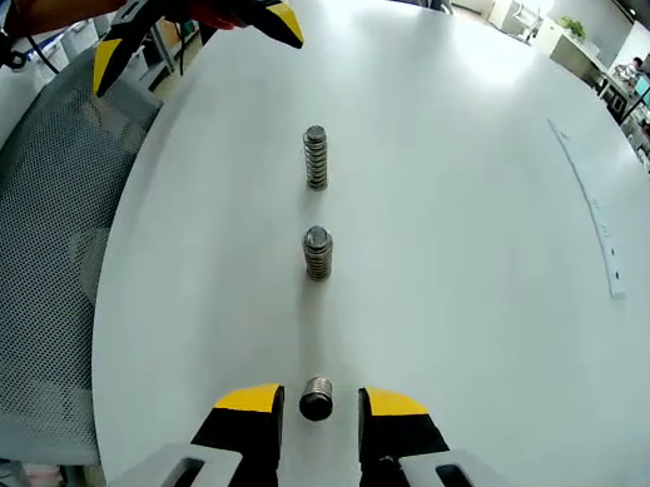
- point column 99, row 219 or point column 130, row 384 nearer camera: point column 130, row 384
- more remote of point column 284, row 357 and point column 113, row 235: point column 113, row 235
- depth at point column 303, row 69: 282 mm
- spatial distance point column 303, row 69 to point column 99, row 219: 298 mm
